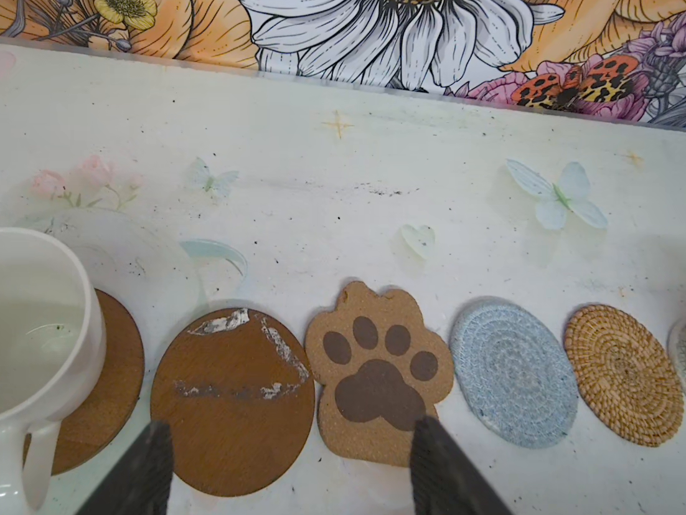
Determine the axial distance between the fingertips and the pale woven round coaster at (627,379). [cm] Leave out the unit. 19.2
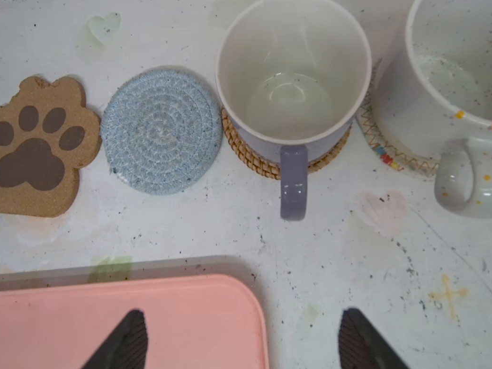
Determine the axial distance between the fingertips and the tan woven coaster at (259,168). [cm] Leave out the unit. 15.7
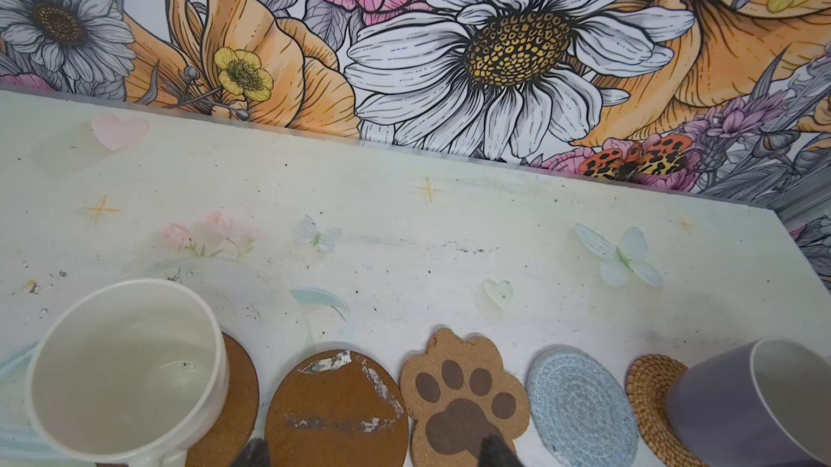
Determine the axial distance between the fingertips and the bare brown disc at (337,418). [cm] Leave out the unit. 13.1
